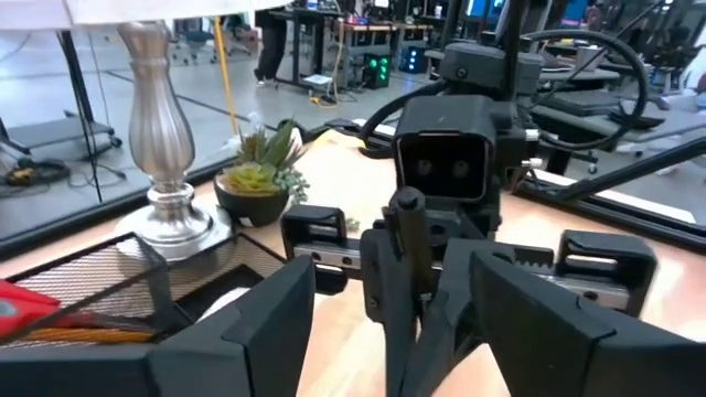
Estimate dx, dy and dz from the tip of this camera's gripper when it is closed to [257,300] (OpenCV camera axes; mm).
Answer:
(-31, 2, -35)

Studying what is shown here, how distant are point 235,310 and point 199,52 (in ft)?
20.995

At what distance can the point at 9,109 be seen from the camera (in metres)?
3.110

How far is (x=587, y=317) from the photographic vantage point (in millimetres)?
65

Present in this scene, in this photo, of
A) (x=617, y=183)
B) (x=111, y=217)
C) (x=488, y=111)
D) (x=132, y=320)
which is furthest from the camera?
(x=617, y=183)

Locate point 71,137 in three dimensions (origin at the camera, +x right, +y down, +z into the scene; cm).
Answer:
(-228.4, -52.1, 283.2)

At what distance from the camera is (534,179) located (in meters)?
0.694

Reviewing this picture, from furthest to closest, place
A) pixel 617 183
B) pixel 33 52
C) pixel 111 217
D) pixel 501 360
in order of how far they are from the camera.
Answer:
pixel 33 52
pixel 617 183
pixel 111 217
pixel 501 360

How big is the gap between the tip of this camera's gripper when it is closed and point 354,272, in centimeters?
11.6

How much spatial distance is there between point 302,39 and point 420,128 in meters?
4.987

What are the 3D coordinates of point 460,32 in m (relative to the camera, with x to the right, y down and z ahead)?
(0.379, -0.616, 1.287)

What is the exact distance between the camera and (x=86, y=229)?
0.439 m

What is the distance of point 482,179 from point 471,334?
7.6 centimetres

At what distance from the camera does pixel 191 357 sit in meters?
0.043

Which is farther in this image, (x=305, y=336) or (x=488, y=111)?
(x=488, y=111)

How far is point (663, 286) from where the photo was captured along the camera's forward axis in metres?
0.466

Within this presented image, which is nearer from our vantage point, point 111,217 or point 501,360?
point 501,360

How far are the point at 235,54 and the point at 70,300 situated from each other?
5877 mm

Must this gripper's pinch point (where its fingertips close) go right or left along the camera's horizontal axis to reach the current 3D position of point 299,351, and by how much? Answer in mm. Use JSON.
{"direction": "left", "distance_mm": 24}

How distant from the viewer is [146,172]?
14.07 inches

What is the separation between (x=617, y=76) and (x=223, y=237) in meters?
1.497

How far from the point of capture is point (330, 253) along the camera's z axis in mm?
212

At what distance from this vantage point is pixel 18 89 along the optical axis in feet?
11.735

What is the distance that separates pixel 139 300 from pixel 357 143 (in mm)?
603

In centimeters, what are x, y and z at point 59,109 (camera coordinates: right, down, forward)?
(-274.3, -85.5, 326.2)

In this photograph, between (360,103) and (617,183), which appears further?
(360,103)

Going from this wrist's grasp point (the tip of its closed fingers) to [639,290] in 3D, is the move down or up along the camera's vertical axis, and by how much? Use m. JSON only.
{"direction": "down", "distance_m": 0.020}
